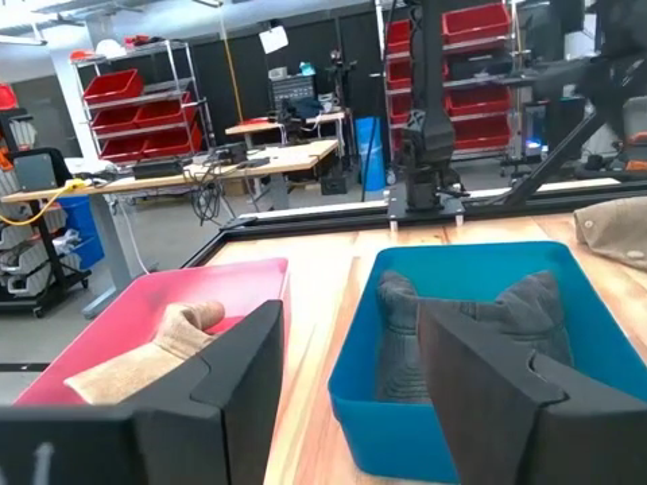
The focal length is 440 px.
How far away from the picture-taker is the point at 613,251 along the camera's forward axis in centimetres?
55.3

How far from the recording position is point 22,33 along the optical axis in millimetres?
4396

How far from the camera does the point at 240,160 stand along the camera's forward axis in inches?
91.44

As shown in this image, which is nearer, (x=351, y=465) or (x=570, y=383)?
(x=570, y=383)

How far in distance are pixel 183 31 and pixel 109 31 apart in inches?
32.89

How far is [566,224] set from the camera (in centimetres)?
66.6

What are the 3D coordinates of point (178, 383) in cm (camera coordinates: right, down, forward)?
(-2.1, 2.1, 6.4)

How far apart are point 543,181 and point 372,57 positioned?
3.68 m

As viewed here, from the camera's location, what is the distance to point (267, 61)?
426.9cm

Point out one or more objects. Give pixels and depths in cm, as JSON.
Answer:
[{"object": "red storage bins", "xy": [130, 89], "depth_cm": 426.6}, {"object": "white sheet", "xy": [275, 39], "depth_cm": 420.0}]

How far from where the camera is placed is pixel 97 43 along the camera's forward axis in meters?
4.55

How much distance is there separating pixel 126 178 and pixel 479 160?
2846 millimetres

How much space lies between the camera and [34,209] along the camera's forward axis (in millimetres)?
2734

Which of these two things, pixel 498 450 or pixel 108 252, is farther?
pixel 108 252

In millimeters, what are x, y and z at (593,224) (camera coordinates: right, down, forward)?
(357, -24, 581)

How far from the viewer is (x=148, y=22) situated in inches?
175.24

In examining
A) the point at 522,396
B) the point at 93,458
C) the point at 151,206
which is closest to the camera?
the point at 93,458

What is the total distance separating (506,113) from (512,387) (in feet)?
13.39
